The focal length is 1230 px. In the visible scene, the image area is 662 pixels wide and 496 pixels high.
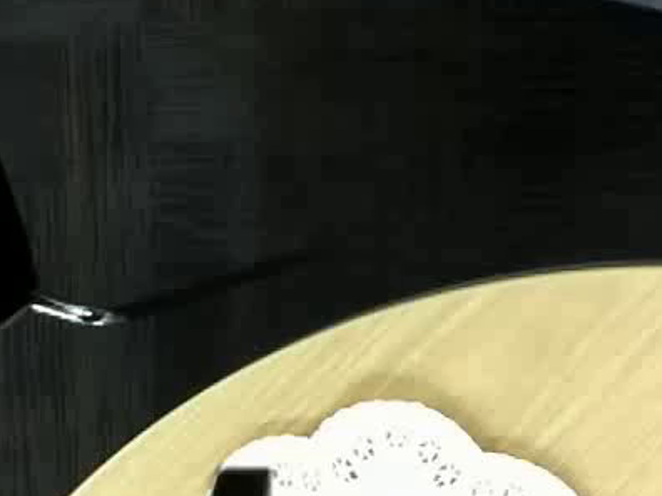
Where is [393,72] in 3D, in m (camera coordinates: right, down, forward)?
(0.069, -0.188, 1.356)

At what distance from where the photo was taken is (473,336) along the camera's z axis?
59.8cm

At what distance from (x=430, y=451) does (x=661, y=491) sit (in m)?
0.114

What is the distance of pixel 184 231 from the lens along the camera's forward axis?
1429 mm

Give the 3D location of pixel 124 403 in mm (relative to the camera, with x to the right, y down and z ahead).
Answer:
(-247, 187, 1468)

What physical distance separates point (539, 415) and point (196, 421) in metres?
0.178

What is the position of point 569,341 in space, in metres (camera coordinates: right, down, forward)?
(0.115, 0.045, 0.587)

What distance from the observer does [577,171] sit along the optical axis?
1.323m

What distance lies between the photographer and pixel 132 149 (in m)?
1.433

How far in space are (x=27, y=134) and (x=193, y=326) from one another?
29.4 centimetres

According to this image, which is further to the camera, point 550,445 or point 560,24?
point 560,24

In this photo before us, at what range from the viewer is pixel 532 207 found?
1337 millimetres

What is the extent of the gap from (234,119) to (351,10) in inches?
6.96

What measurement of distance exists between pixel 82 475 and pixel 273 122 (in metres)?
0.490

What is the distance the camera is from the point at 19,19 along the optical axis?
56.93 inches

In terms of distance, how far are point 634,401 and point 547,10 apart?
803 mm

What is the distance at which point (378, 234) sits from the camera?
1.379 m

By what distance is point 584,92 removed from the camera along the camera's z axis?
4.308ft

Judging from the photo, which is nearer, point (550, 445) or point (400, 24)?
point (550, 445)

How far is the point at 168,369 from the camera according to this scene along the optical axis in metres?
1.450
